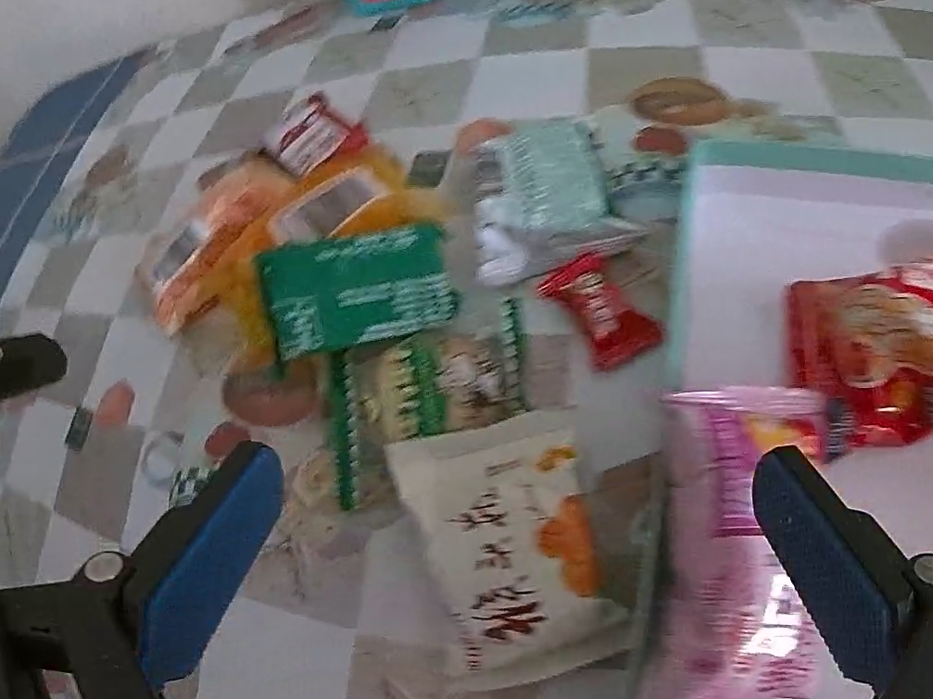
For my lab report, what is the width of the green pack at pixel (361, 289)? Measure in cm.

4.0 cm

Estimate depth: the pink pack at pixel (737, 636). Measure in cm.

11.2 cm, roughly.

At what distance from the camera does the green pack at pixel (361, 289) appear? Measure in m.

It's 0.206 m away.

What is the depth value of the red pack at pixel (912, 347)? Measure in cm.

Approximately 14.5 cm.

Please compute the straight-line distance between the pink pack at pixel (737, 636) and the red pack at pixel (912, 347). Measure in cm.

Best guess: 10.1 cm.

